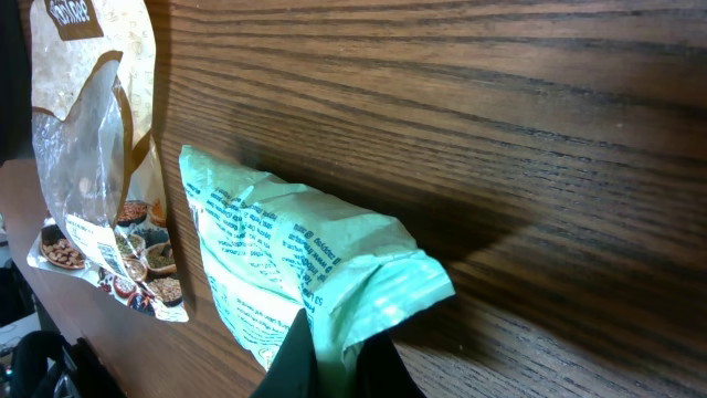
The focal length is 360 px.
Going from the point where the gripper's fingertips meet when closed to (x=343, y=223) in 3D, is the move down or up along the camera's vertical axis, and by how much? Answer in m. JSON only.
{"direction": "up", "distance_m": 0.028}

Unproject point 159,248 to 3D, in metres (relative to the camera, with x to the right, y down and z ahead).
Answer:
(-0.107, 0.029, 0.201)

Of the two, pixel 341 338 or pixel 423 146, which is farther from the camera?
pixel 423 146

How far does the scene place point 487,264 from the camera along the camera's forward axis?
9.6 cm

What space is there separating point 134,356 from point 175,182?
0.687 feet

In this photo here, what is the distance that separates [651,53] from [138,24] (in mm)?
194

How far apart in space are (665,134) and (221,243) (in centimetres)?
12.0

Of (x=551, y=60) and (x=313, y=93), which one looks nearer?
(x=551, y=60)

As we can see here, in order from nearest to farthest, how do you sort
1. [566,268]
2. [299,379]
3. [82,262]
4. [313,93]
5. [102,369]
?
1. [299,379]
2. [566,268]
3. [313,93]
4. [82,262]
5. [102,369]

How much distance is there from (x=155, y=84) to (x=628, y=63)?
0.201 meters

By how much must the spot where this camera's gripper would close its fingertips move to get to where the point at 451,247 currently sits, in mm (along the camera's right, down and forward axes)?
(29, -21, 7)

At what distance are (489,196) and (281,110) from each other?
0.082 m

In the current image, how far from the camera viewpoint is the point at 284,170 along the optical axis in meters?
0.140

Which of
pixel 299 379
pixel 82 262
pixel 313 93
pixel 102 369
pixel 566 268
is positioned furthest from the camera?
pixel 102 369

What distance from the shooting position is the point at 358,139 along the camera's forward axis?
115mm

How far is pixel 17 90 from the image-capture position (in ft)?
1.100

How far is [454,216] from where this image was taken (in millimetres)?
100

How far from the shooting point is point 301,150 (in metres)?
0.133

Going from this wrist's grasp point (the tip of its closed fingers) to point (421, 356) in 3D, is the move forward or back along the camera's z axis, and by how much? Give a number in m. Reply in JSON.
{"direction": "forward", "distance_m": 0.021}

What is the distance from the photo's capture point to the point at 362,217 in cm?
9.0

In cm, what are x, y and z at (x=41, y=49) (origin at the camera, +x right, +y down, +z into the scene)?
(-20.3, -9.7, 23.3)

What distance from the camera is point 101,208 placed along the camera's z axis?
0.625 feet

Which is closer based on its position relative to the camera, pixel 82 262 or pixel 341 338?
pixel 341 338

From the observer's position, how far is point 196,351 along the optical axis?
227 mm

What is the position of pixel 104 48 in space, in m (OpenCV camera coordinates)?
(-0.134, -0.082, 0.194)

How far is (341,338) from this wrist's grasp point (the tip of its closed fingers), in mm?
22

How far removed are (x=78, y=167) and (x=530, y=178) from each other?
23.6 centimetres
